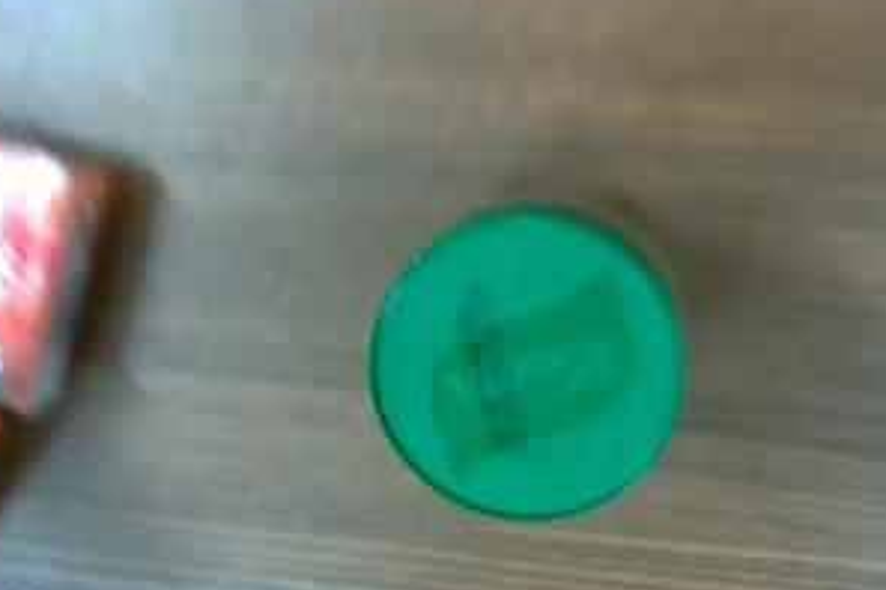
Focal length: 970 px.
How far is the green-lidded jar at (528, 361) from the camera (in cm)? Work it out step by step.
Physical size ≈ 6.4 cm
Opposite edges: (528, 207), (528, 519)
Size in the image = 519 − 207 = 312 px
Distance from the camera = focal length × physical size ÷ size in the image = 970 × 6.4 ÷ 312 = 19.9 cm
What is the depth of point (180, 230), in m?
0.291
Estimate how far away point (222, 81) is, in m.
0.282
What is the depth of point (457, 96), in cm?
27.4
